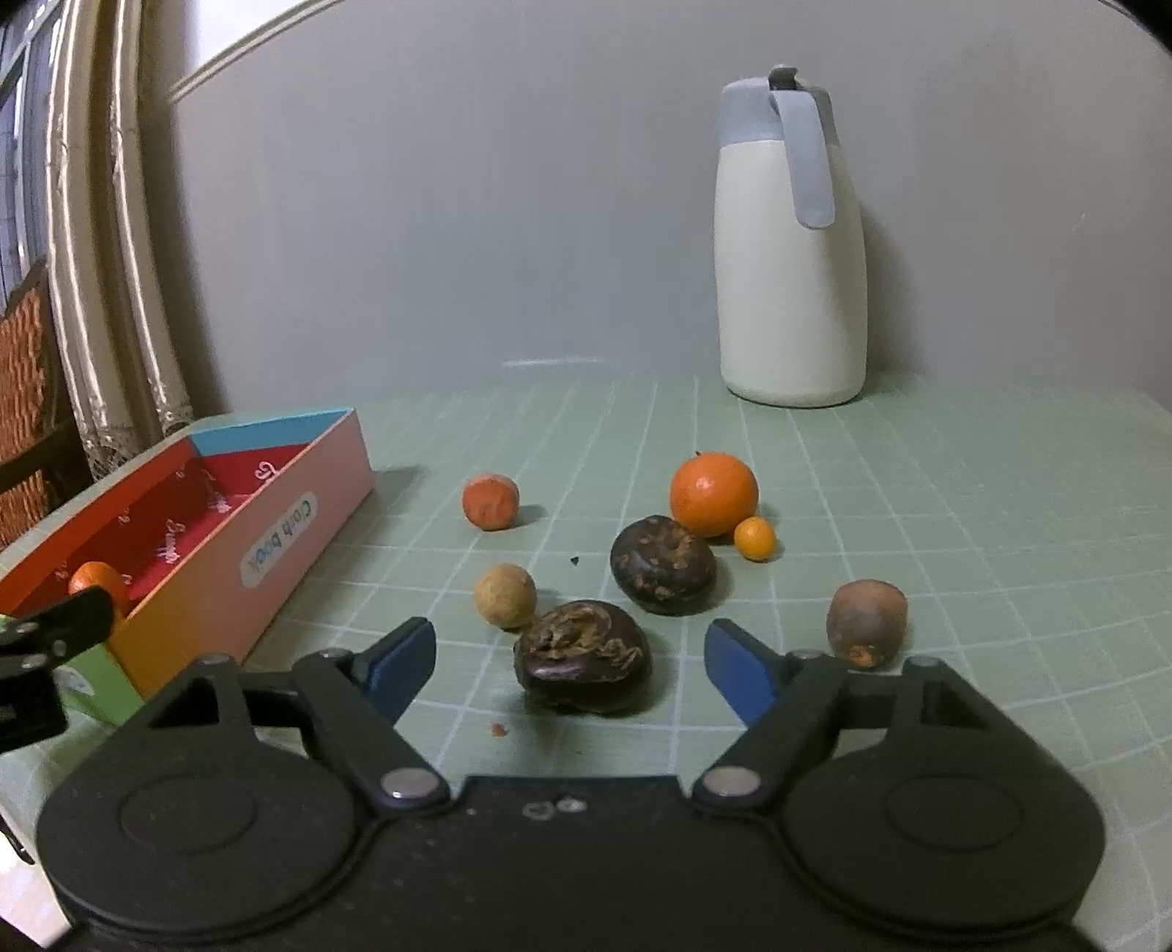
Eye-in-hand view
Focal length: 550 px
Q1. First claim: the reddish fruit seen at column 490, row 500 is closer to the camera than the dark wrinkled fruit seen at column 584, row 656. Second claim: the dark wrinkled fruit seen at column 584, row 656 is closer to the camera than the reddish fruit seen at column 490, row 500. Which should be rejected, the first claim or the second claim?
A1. The first claim

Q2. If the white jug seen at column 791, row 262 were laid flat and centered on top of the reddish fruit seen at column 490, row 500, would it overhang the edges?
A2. Yes

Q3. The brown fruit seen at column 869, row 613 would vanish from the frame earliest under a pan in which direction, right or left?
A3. Left

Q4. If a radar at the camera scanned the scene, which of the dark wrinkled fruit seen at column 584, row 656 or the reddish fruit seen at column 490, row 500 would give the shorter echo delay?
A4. The dark wrinkled fruit

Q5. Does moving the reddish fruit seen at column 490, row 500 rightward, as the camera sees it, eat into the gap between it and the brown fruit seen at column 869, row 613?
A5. Yes

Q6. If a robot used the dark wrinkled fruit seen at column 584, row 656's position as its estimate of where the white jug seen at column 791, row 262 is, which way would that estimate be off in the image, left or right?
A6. Left

